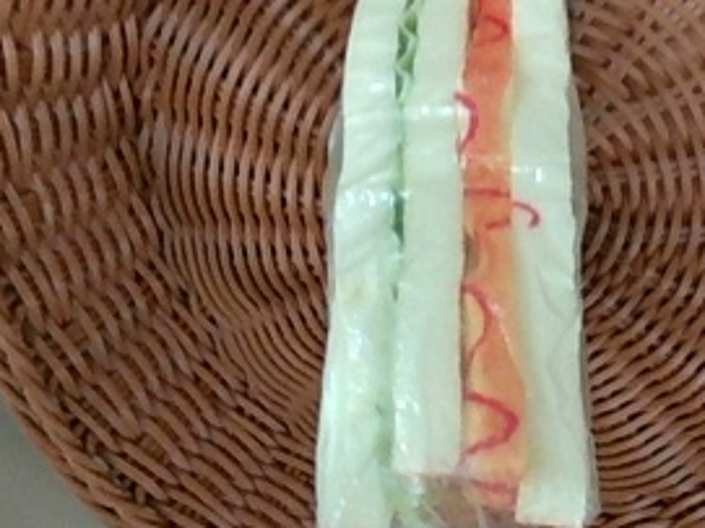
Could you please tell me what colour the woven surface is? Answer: Reddish-brown
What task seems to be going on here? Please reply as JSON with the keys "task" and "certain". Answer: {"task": "possibly picking up a wrapped sandwich from a wicker basket or placing it there", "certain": false}
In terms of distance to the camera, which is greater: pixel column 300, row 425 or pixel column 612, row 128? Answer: Pixel column 300, row 425
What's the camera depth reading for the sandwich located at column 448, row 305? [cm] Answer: About 19.0 centimetres
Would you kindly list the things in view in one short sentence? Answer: A sandwich in clear wrapping lies in a woven wicker basket, with a bit of plain greyish surface at the lower left.
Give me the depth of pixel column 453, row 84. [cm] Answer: About 21.6 centimetres
